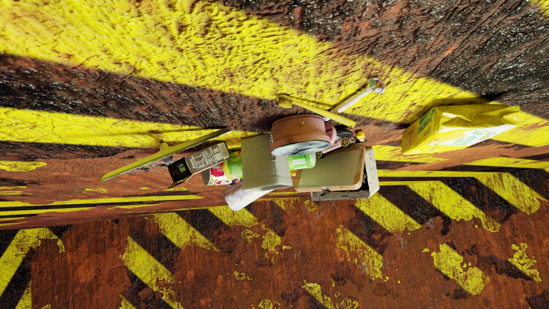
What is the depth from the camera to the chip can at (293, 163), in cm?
95.7
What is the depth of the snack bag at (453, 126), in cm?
84.5
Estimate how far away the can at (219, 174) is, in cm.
109.7
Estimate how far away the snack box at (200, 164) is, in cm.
87.2
